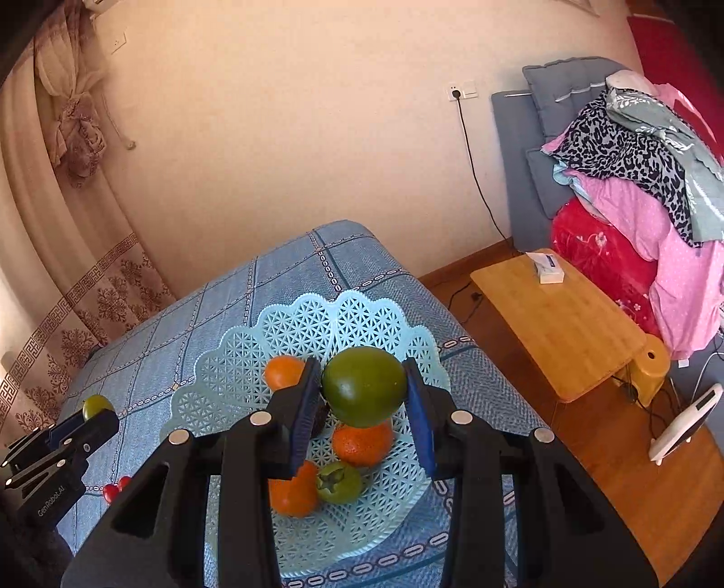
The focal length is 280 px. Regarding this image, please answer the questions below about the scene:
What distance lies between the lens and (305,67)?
0.766 m

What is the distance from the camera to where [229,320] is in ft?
1.177

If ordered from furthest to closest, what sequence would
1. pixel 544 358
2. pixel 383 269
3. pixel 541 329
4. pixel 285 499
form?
pixel 541 329 > pixel 544 358 > pixel 383 269 > pixel 285 499

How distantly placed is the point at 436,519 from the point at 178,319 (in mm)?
507

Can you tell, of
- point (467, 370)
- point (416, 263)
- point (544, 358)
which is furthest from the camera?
point (416, 263)

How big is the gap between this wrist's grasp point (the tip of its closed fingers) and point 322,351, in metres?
0.115

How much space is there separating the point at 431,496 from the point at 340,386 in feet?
0.333

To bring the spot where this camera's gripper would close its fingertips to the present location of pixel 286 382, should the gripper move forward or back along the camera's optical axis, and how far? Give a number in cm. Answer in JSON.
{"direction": "forward", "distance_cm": 7.5}

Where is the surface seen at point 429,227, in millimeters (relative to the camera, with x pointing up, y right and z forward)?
(323, 329, 1243)

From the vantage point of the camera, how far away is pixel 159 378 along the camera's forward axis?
12.32 inches

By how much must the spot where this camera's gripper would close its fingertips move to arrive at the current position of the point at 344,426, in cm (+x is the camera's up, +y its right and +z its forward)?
(-4.1, -1.0, 2.5)

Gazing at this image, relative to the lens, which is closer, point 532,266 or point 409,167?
point 532,266

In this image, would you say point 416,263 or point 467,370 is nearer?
point 467,370

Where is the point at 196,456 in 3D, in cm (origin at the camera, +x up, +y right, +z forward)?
(-4.5, -4.6, 5.9)

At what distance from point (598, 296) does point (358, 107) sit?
109.9 centimetres

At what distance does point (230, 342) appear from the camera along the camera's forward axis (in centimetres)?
23.5

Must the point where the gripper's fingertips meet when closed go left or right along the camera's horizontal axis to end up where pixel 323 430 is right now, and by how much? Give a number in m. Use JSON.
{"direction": "left", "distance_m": 0.027}

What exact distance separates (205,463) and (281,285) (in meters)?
0.318

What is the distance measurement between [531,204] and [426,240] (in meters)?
0.564

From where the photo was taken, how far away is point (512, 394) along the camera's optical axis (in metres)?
0.168

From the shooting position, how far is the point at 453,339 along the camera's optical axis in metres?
0.224

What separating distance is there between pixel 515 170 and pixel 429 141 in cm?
45.0

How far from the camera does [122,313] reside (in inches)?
26.75

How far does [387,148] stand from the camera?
3.329ft

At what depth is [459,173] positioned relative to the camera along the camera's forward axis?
3.719 ft

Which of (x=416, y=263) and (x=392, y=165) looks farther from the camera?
(x=416, y=263)

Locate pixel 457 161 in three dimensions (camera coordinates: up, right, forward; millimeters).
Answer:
(615, 445, 1099)
